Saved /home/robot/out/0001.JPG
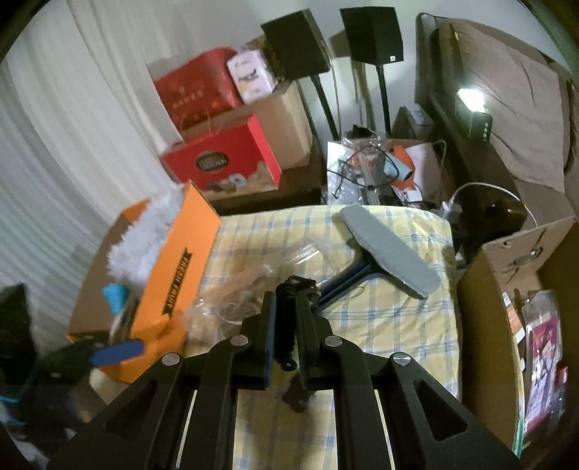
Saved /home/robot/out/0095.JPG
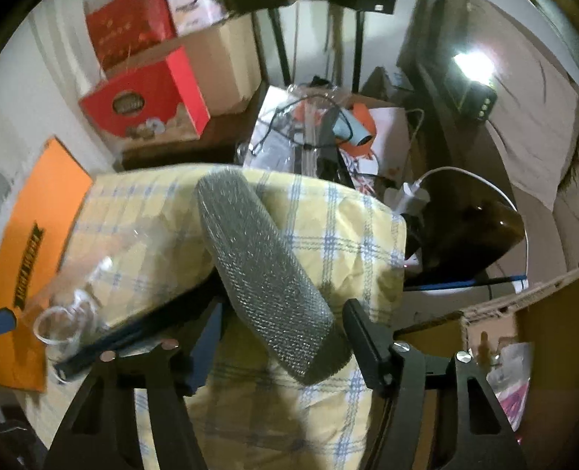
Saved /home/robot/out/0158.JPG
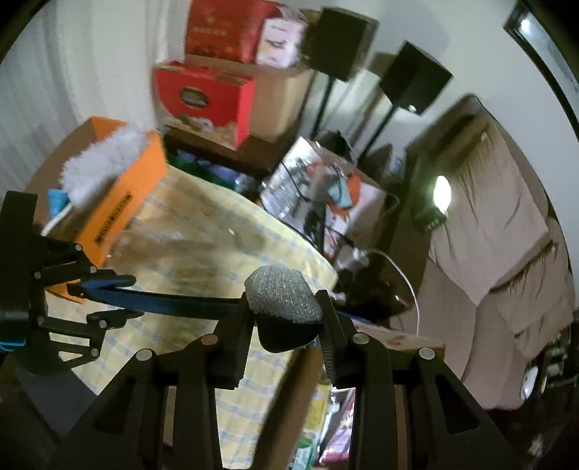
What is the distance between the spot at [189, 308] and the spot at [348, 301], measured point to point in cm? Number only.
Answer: 46.5
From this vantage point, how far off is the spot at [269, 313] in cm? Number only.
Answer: 10.3
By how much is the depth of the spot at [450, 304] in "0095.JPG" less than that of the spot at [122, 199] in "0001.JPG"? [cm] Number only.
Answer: 24.2
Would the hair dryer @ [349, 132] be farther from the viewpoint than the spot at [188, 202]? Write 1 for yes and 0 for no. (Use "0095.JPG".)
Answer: 1
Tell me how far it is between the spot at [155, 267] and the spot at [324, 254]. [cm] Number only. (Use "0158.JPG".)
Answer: 44.2
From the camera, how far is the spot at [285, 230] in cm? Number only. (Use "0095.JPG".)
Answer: 16.7
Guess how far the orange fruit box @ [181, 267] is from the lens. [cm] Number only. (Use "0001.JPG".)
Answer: 27.7
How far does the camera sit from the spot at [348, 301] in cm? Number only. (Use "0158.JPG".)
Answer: 54.1
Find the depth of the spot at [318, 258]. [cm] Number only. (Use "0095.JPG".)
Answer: 15.5
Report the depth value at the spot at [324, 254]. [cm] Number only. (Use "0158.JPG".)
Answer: 61.8
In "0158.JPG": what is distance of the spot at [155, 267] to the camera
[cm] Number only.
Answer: 30.4
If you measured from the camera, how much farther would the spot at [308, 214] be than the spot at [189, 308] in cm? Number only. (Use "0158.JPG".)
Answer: 45.8
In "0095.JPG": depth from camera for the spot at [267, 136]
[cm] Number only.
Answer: 41.5
